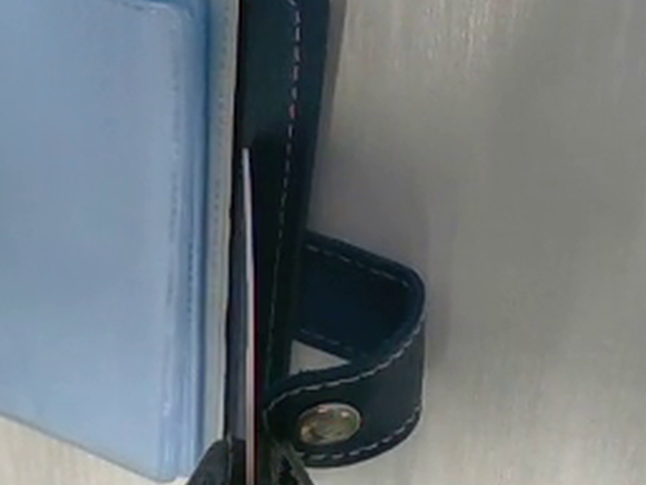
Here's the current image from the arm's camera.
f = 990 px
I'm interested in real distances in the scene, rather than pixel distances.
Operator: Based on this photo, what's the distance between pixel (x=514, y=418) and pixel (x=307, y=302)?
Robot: 4 centimeters
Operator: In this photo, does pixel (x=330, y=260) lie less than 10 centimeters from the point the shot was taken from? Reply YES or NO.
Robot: NO
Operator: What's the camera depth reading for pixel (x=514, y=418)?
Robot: 16 centimeters
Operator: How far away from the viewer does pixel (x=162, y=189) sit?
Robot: 15 centimeters
